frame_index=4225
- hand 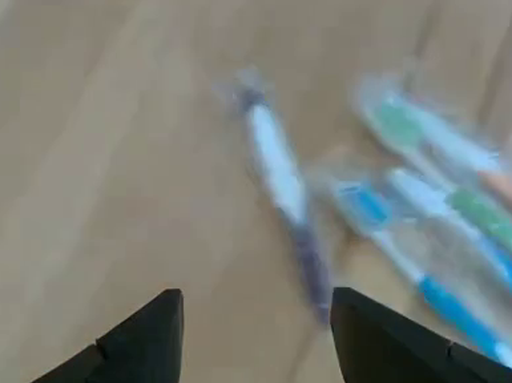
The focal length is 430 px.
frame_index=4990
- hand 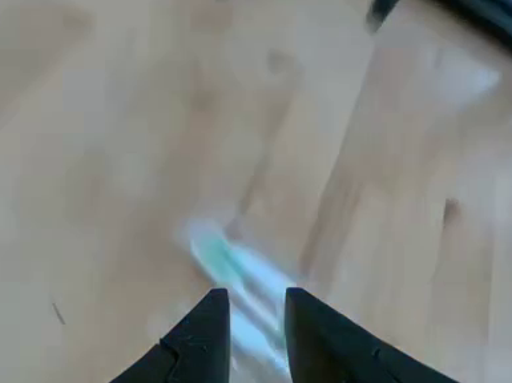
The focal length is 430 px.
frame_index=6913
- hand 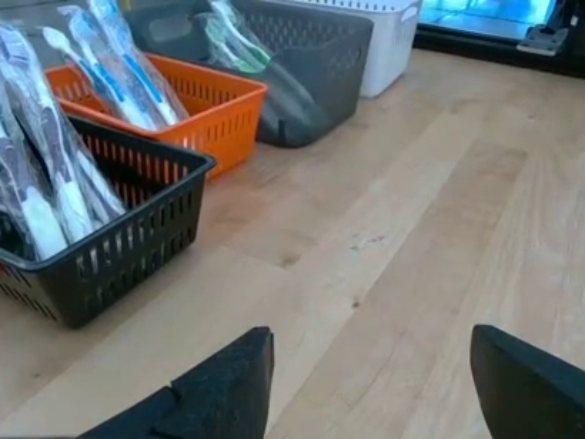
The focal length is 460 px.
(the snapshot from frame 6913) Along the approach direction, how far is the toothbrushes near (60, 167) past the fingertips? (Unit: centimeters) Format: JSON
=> {"estimate_cm": 16.1}
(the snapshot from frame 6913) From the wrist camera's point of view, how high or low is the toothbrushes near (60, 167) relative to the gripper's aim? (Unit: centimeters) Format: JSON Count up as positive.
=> {"up_cm": 1.7}
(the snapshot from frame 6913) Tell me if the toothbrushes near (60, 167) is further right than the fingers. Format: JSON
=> {"estimate": false}
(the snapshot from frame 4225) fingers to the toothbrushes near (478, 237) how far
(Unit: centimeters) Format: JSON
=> {"estimate_cm": 16.3}
